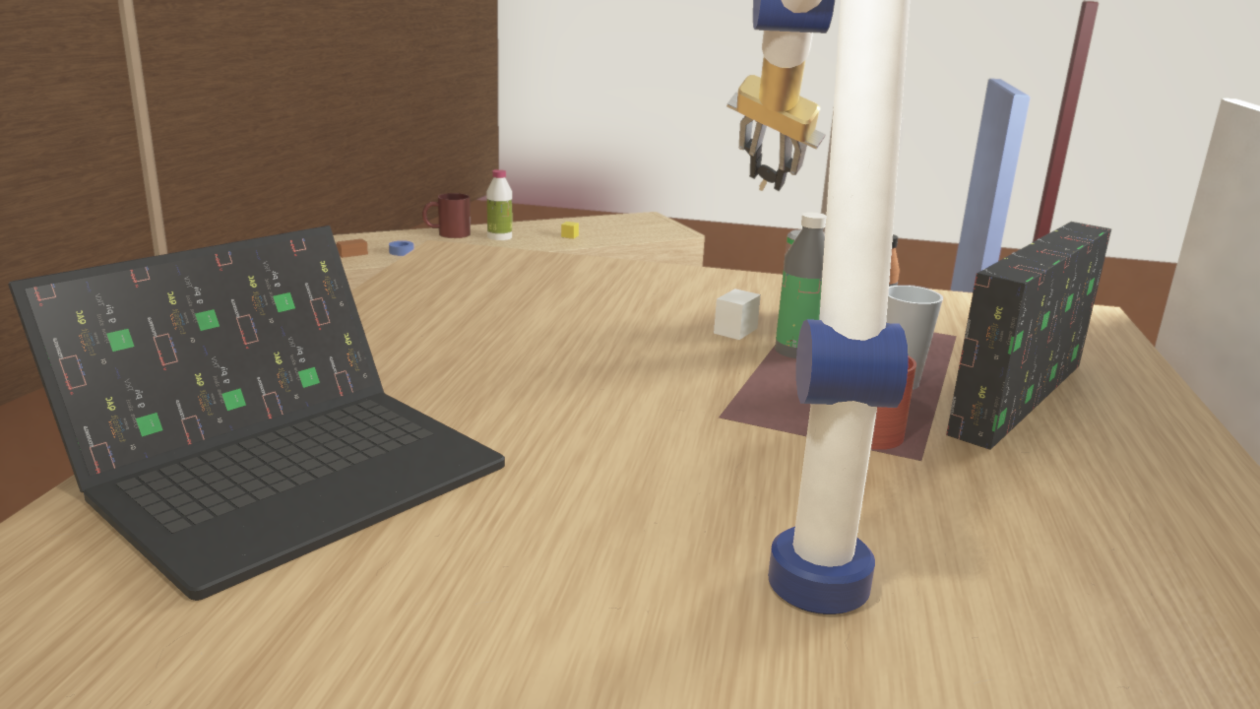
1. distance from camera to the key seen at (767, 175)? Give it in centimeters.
About 116.6 cm.
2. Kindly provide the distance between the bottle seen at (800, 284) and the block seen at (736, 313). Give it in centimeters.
About 11.3 cm.
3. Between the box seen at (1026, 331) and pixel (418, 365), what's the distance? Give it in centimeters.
About 68.7 cm.
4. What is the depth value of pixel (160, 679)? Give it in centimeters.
About 64.7 cm.
